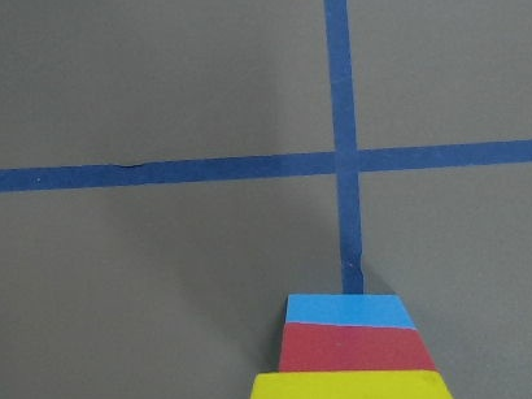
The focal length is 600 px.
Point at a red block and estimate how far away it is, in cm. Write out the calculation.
Pixel: (312, 347)
Edges: (282, 347), (424, 347)
Span in pixels = 424 - 282 = 142 px
Real span ≈ 4.9 cm
Distance = focal length · real span / span in pixels = 600 · 4.9 / 142 = 20.7 cm
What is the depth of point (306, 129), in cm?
27.0
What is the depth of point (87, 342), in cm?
27.5
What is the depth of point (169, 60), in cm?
26.7
